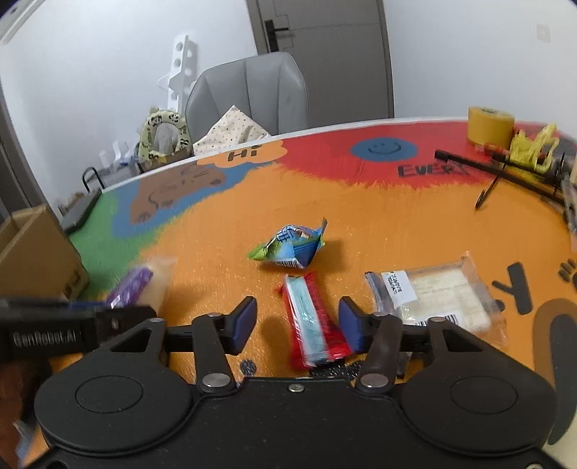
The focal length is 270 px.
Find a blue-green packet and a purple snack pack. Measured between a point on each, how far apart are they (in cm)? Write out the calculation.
Blue-green packet: pixel (295, 245), depth: about 18.6 cm
Purple snack pack: pixel (127, 292), depth: about 15.6 cm
Offset in the image plane: about 12.0 cm
Depth offset = 18.6 - 15.6 = 3.0 cm
Distance = sqrt(offset in the image plane^2 + depth offset^2) = sqrt(12.0^2 + 3.0^2) = 12.4 cm
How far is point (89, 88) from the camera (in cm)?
139.0
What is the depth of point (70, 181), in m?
1.862
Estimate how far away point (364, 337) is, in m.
0.093
